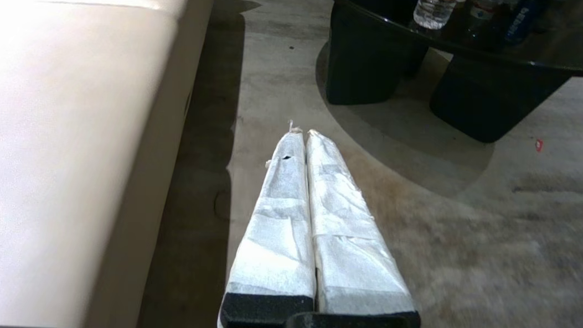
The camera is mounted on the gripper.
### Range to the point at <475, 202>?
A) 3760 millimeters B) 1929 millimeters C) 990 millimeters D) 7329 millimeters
C

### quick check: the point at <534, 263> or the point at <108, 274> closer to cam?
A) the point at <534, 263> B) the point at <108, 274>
B

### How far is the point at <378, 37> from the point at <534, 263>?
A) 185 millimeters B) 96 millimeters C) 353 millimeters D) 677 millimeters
D

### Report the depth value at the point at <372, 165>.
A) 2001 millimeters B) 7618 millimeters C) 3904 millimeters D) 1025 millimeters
D

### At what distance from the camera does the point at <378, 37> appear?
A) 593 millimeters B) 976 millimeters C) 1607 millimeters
B

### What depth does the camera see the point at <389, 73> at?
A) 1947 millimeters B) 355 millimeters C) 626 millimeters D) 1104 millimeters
D

